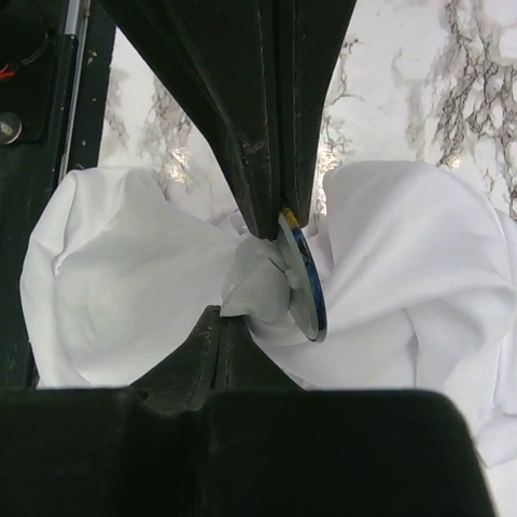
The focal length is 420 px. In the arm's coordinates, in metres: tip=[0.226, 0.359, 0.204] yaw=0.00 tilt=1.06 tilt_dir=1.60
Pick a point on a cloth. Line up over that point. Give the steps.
Cloth: at (449, 302)
Going straight down, the gripper lands at: (248, 329)
Offset right in the image ≈ 0.097 m
Offset up in the image ≈ 0.007 m
Image right, in the arm's axes = (cos(yaw), sin(yaw)) = (cos(0.00), sin(0.00)) = (1.000, 0.000)
Image up, in the arm's axes = (-sin(yaw), cos(yaw)) = (0.000, 1.000)
Move = offset right * image right + offset up * image up = 0.097 * (1.000, 0.000) + 0.007 * (0.000, 1.000) = (0.097, 0.007) m
Target = tip + move = (0.226, 0.359) + (0.097, 0.007) = (0.323, 0.366) m
Distance to move = sqrt(0.097^2 + 0.007^2) = 0.097 m
Already lined up (within 0.02 m)? 0.097 >= 0.02, so no
